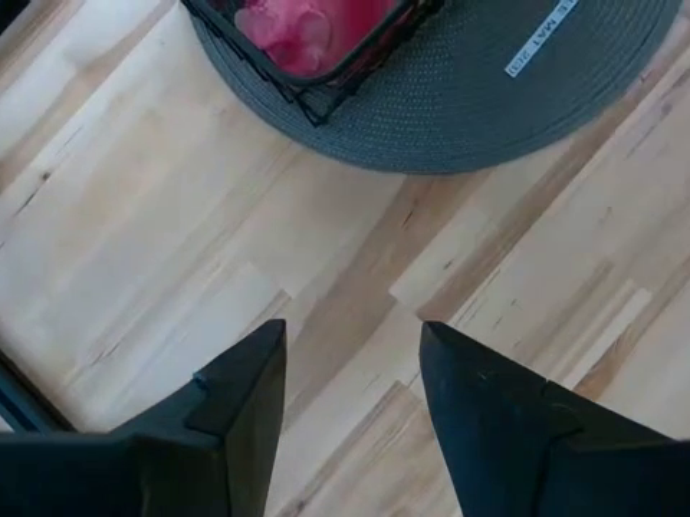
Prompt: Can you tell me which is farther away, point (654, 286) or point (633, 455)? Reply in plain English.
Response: Of point (654, 286) and point (633, 455), the more remote from the camera is point (654, 286).

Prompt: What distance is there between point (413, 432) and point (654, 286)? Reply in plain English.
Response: Straight-line distance, point (413, 432) to point (654, 286): 0.188m.

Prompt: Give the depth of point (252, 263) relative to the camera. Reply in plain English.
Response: From the look of it, point (252, 263) is 0.331m from the camera.

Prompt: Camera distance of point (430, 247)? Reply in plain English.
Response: From where the picture was taken, point (430, 247) is about 0.327m away.

